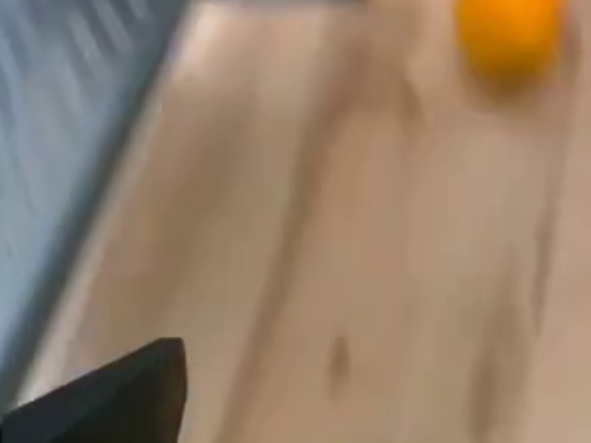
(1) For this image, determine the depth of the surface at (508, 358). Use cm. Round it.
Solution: 27 cm.
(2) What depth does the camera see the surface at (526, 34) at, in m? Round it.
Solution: About 0.30 m from the camera.
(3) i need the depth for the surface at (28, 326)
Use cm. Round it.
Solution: I'd say 19 cm.
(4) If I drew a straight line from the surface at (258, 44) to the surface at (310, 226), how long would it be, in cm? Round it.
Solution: Around 13 cm.
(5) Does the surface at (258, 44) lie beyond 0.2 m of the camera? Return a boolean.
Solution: True
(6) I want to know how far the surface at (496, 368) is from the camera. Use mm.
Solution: About 268 mm.
